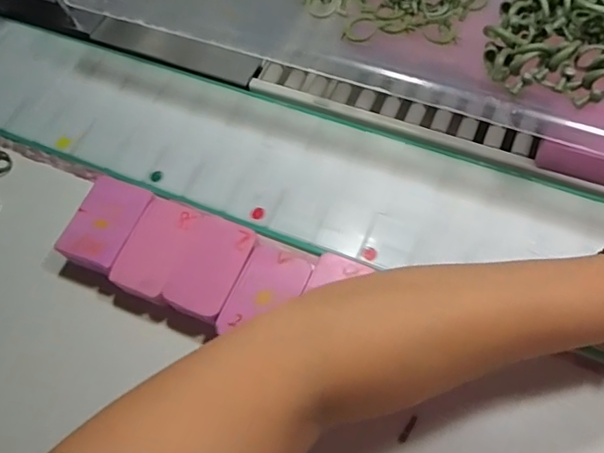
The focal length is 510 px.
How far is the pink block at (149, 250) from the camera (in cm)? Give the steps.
Edge pixels: (181, 203), (129, 293)
Real size ≈ 7.9 cm
Apparent size = √((181 - 129)² + (293 - 203)²) = 104 px
Distance = focal length × real size / apparent size = 510 × 7.9 / 104 = 38.7 cm
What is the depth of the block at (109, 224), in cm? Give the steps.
Edge pixels: (127, 183), (78, 264)
Real size ≈ 7.3 cm
Apparent size = √((127 - 78)² + (264 - 183)²) = 95 px
Distance = focal length × real size / apparent size = 510 × 7.3 / 95 = 39.2 cm
